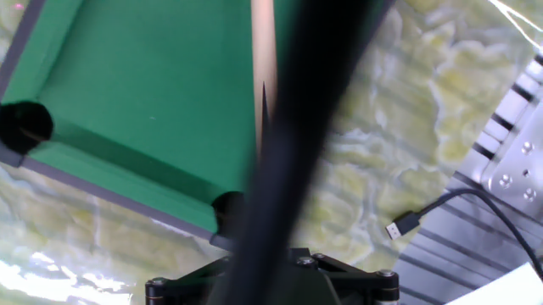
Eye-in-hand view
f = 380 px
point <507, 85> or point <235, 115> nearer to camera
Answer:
Point <235, 115>.
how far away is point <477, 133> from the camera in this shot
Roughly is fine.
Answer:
0.44 m.
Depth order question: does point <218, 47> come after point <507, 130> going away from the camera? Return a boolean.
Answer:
False
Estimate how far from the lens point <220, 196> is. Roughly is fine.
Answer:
0.34 m.
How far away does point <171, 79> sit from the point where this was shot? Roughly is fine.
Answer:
0.30 m.
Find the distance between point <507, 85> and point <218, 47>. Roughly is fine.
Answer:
0.33 m.
